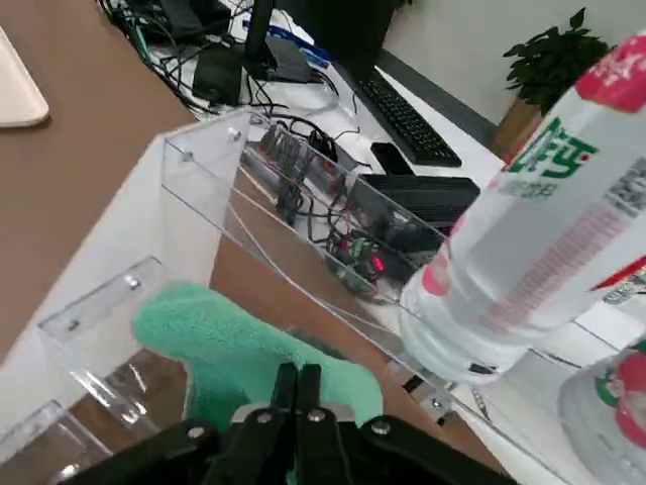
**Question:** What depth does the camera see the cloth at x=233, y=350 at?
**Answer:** About 156 millimeters.

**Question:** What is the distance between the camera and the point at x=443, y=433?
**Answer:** Somewhere near 384 millimeters.

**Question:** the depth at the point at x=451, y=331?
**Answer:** Roughly 177 millimeters.

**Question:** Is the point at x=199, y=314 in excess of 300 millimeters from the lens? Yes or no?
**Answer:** No

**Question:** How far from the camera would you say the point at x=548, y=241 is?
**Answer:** Close to 139 millimeters.

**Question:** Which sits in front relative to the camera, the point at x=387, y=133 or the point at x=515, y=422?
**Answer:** Looks like the point at x=515, y=422.

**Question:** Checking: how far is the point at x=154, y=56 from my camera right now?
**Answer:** It's about 716 millimeters away.

